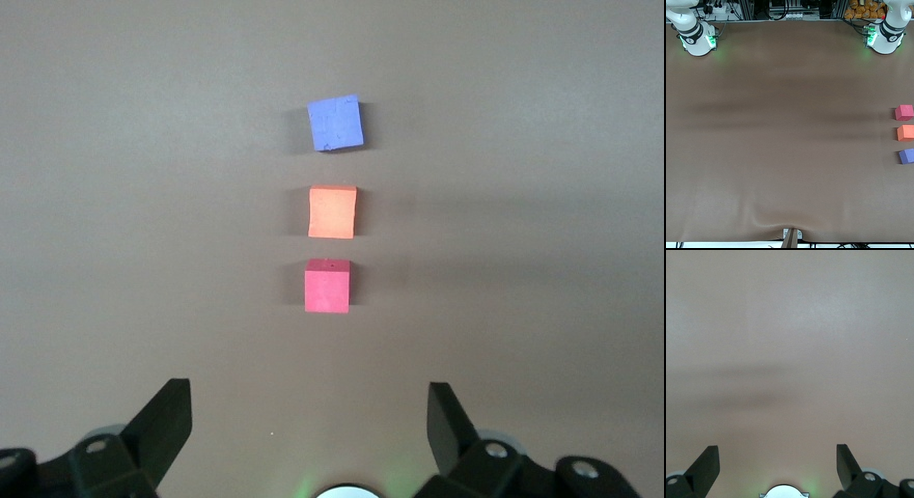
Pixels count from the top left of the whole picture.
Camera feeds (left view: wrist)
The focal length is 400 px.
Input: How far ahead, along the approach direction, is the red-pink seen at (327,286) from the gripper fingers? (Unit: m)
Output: 0.380 metres more.
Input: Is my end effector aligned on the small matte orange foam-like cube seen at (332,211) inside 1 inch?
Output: no
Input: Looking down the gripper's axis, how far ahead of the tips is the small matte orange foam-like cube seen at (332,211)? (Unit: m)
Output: The small matte orange foam-like cube seen at (332,211) is 0.364 metres ahead.
